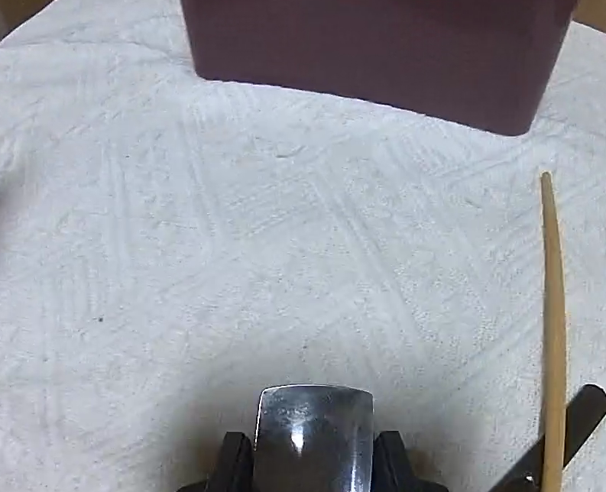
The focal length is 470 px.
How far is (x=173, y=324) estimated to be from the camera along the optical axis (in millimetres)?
150

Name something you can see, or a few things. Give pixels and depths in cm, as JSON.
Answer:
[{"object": "metal utensil handle", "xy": [314, 454], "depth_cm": 10.3}, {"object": "dark utensil", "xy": [575, 423], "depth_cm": 12.2}]

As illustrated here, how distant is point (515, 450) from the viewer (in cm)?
11.9

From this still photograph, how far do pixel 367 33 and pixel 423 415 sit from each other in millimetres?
161

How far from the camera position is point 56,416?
5.07 inches

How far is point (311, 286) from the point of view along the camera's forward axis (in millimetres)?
157

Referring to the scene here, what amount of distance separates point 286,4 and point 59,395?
0.185m

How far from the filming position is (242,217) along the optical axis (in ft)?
0.584

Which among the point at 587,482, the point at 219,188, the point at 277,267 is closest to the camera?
the point at 587,482

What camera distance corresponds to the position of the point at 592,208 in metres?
0.181

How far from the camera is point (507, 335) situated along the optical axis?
0.144 metres

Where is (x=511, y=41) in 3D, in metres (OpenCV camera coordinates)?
(0.087, -0.090, 0.174)

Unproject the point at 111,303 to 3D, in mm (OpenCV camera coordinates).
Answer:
(-68, 19, 156)

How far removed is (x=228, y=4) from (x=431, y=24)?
0.307 ft

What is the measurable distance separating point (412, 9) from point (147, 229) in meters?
0.142

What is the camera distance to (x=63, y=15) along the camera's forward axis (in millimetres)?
344

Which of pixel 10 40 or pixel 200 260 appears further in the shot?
pixel 10 40
